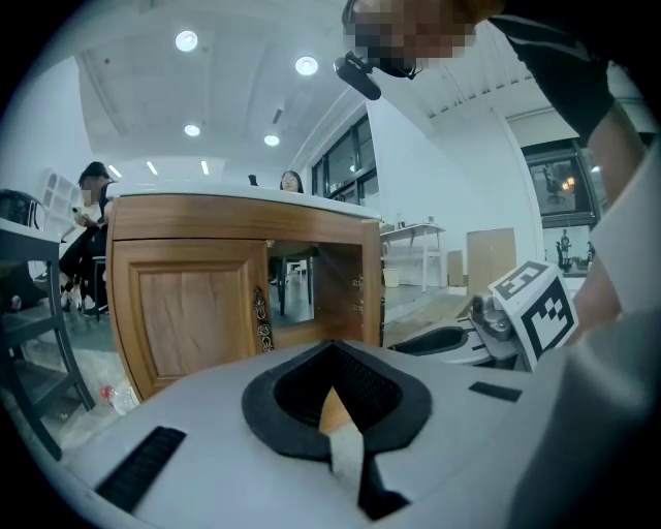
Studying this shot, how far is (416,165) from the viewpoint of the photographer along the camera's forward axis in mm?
2197

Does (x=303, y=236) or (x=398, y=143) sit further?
(x=398, y=143)

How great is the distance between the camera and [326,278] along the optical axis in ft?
2.016

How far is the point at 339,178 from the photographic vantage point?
4.469 m

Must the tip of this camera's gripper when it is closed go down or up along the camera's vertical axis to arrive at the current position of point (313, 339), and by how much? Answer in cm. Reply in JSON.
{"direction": "down", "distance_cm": 19.7}

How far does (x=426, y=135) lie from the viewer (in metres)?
1.951

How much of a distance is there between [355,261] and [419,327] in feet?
2.453

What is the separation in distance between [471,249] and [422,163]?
5.166 feet

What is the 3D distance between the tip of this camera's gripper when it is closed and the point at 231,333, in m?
0.225

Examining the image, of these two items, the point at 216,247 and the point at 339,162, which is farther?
the point at 339,162

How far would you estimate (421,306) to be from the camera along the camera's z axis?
1.267 meters

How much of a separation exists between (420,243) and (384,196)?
1.262 m

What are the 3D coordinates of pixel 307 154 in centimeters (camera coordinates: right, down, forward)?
(-87.5, -407.7, 522.5)

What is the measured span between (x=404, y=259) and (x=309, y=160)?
5.258 metres

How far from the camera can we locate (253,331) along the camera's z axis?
0.239m

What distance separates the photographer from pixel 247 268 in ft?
0.799

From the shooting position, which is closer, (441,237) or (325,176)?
(441,237)

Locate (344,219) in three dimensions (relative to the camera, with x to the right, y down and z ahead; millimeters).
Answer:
(33, -98, 354)

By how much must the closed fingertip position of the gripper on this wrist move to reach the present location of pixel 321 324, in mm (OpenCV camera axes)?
(-38, 168, 409)

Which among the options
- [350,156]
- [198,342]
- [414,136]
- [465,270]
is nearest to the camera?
[198,342]

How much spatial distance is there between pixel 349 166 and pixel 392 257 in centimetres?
315.1

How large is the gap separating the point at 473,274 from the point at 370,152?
3532 millimetres

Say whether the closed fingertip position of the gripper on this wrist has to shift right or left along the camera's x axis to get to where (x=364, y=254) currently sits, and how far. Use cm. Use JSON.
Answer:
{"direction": "right", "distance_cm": 8.1}

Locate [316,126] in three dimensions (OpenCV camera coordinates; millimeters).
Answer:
(-432, -4264, 4008)

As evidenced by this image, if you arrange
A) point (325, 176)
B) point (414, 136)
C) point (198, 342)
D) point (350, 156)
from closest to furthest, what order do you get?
1. point (198, 342)
2. point (414, 136)
3. point (350, 156)
4. point (325, 176)

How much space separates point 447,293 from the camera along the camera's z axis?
170.4cm

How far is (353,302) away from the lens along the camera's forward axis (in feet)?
1.547
